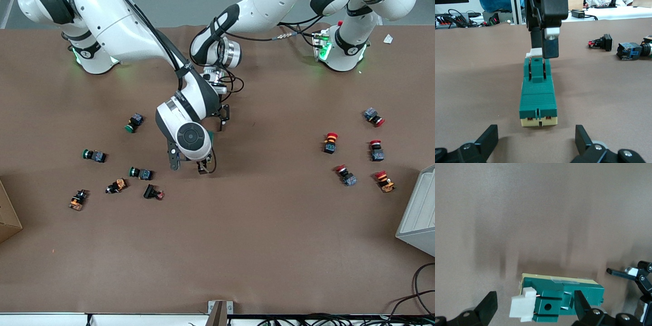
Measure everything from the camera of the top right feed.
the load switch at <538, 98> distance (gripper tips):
4.4cm
